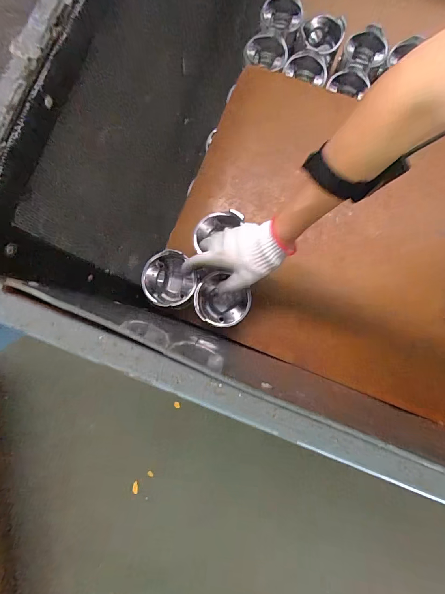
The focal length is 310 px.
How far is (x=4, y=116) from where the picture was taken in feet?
0.699

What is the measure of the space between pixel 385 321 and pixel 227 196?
373 millimetres

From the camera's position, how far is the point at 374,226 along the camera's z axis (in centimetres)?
56.9

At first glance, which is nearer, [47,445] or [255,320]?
[255,320]

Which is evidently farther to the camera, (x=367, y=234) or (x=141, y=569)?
(x=141, y=569)

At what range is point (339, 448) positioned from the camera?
18.5 centimetres

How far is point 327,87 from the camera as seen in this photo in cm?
61.9

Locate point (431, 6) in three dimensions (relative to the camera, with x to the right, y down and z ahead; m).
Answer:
(0.538, -0.744, 0.802)

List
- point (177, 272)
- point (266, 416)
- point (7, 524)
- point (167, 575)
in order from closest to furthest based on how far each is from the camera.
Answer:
1. point (266, 416)
2. point (177, 272)
3. point (7, 524)
4. point (167, 575)

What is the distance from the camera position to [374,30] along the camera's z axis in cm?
62.5

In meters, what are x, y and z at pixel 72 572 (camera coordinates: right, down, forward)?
(-0.380, 0.696, 0.791)

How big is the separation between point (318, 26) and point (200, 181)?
431mm

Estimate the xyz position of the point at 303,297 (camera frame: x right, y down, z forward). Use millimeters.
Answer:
(149, 0, 574)

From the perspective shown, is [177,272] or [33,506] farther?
[33,506]

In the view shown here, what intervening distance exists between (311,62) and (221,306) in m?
0.539

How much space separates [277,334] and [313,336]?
66 mm

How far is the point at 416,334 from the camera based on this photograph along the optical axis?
56.5cm

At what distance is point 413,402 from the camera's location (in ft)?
1.772

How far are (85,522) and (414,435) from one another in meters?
0.840

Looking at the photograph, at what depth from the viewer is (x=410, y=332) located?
1.859ft

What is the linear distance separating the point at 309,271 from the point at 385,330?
175mm

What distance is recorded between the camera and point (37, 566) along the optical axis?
0.766 meters

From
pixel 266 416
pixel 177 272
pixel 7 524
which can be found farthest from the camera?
pixel 7 524
